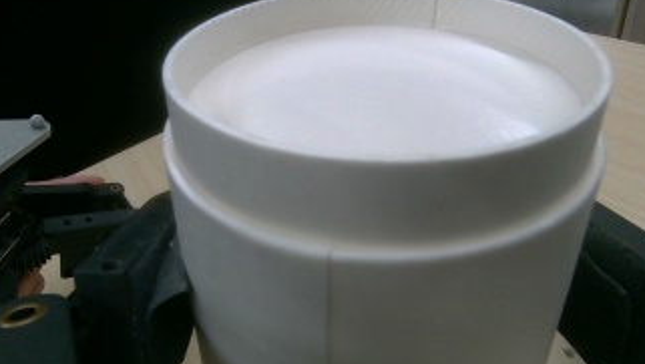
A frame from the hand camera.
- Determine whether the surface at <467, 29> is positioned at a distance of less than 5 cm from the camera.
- nope
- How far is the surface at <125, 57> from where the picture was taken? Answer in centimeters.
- 68.5 cm
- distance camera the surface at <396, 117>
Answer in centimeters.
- 6.5 cm
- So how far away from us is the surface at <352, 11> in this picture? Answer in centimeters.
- 8.7 cm
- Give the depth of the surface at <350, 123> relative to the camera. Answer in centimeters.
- 6.4 cm
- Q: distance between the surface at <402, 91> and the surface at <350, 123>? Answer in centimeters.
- 1.3 cm
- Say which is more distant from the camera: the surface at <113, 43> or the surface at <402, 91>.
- the surface at <113, 43>
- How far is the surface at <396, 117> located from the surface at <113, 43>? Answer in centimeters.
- 71.4 cm
